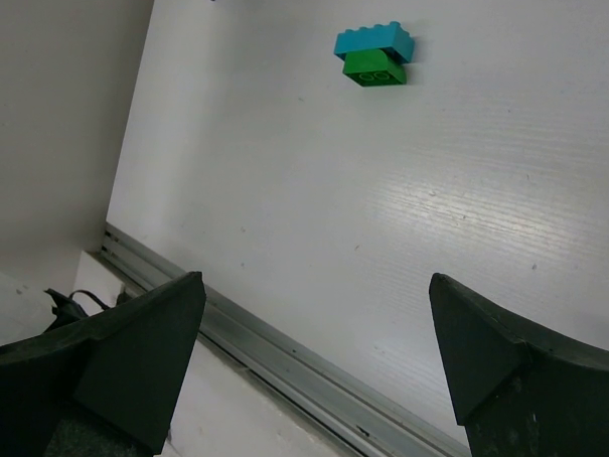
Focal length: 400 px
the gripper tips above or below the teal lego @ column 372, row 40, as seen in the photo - Below.
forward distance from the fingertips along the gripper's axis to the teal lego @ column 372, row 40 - 25.2 cm.
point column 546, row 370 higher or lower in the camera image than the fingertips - Lower.
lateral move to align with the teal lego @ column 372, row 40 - 3.9 cm to the right.
